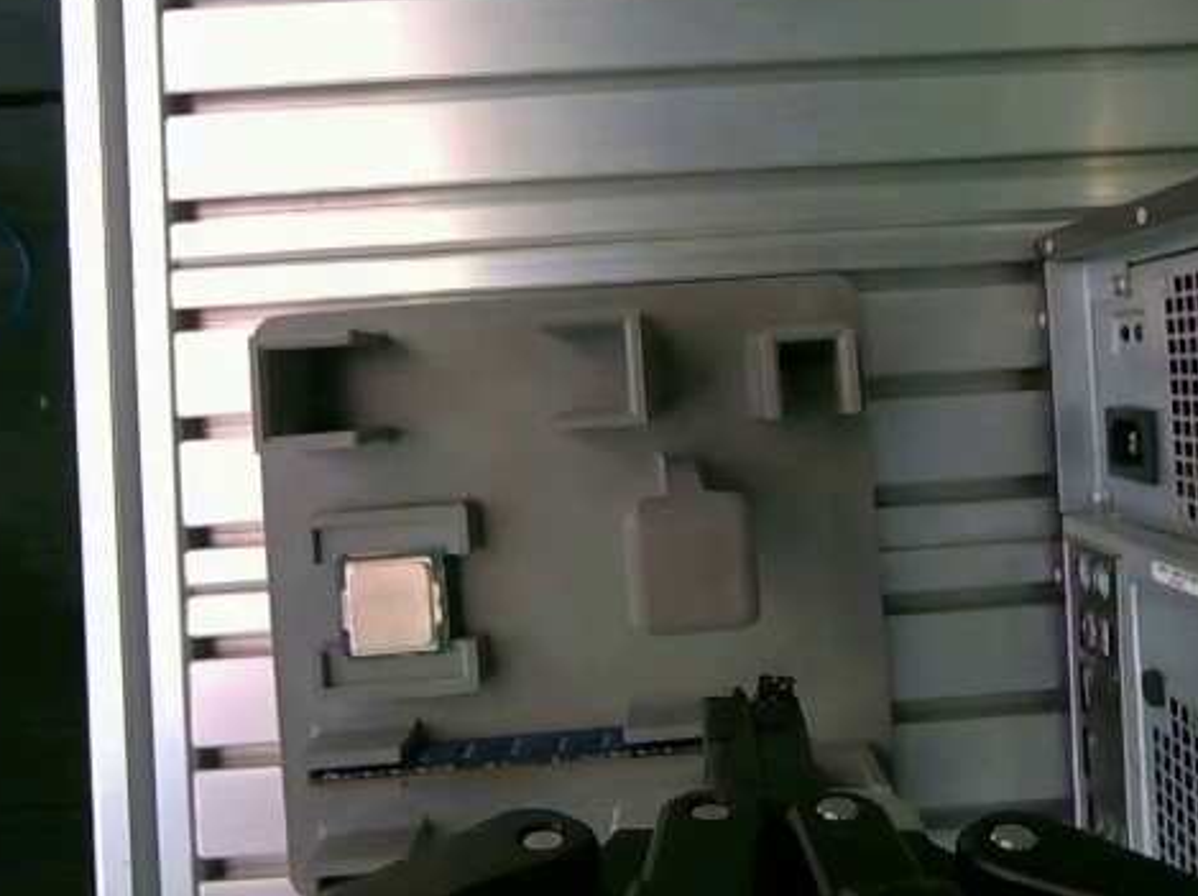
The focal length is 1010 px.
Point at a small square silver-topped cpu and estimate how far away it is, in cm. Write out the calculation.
Pixel: (392, 596)
Edge pixels: (343, 607), (440, 607)
Size in pixels = 440 - 343 = 97 px
Physical size ~ 3.3 cm
Depth = focal length * physical size / size in pixels = 1010 * 3.3 / 97 = 34.4 cm
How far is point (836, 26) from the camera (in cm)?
37.7
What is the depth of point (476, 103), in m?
0.373
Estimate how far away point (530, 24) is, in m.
0.374
